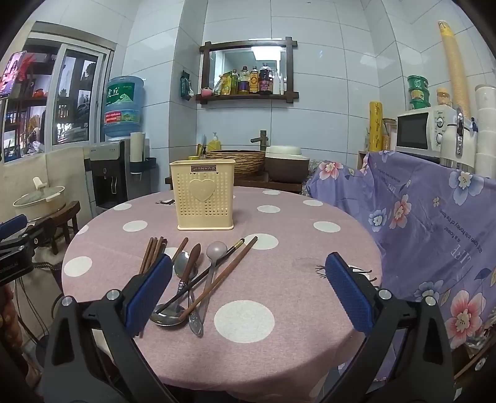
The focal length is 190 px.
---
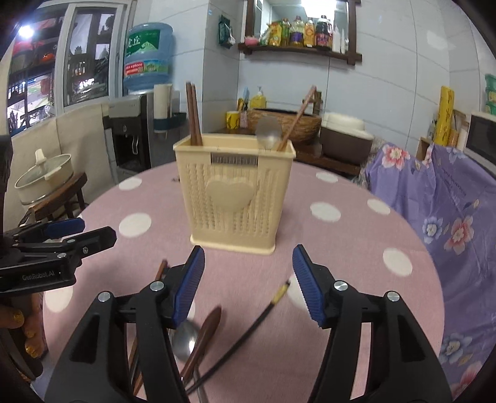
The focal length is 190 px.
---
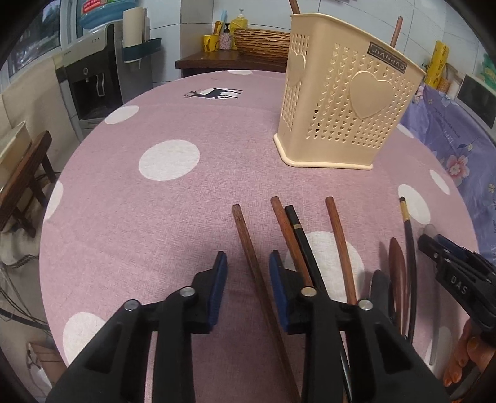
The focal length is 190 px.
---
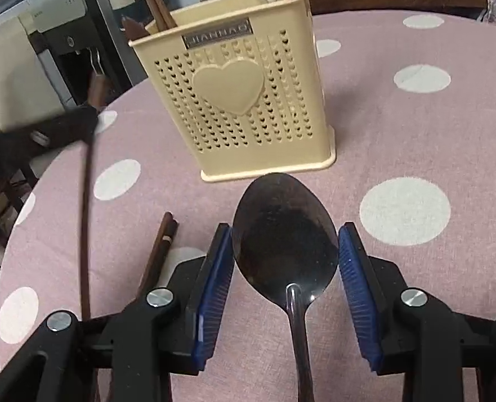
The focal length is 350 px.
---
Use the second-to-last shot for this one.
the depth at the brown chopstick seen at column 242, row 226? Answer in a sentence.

The distance from the camera to the brown chopstick seen at column 242, row 226 is 144 millimetres.

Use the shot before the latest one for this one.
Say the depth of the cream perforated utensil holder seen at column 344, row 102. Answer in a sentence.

The distance from the camera to the cream perforated utensil holder seen at column 344, row 102 is 135 millimetres.

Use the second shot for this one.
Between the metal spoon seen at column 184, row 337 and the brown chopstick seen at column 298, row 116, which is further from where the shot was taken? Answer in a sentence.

Of the two, the brown chopstick seen at column 298, row 116 and the metal spoon seen at column 184, row 337, the farther is the brown chopstick.

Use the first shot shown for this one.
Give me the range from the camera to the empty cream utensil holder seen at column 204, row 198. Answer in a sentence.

The photo places the empty cream utensil holder seen at column 204, row 198 at a depth of 407 millimetres.

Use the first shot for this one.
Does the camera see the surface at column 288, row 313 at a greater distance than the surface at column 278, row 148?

no

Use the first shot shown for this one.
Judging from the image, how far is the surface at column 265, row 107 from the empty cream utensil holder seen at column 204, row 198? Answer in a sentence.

The distance of the surface at column 265, row 107 from the empty cream utensil holder seen at column 204, row 198 is about 1140 millimetres.

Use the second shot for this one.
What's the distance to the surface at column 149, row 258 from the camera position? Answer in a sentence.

The estimated depth of the surface at column 149, row 258 from the camera is 251 millimetres.

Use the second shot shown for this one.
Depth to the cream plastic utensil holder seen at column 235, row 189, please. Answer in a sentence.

From the look of it, the cream plastic utensil holder seen at column 235, row 189 is 224 millimetres from the camera.

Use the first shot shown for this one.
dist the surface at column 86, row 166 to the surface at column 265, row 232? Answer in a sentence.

Between the surface at column 86, row 166 and the surface at column 265, row 232, the distance is 1194 millimetres.

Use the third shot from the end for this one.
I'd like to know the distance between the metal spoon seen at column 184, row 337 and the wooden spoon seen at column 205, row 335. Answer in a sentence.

In the real scene, the metal spoon seen at column 184, row 337 and the wooden spoon seen at column 205, row 335 are separated by 23 millimetres, point to point.

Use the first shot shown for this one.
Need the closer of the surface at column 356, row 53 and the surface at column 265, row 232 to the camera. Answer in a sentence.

Looking at the surface at column 356, row 53 and the surface at column 265, row 232, what sits nearer the lens is the surface at column 265, row 232.

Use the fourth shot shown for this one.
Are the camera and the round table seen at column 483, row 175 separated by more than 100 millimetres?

yes

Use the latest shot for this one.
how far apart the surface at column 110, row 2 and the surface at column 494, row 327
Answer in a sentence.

In the real scene, the surface at column 110, row 2 and the surface at column 494, row 327 are separated by 1020 millimetres, point to point.

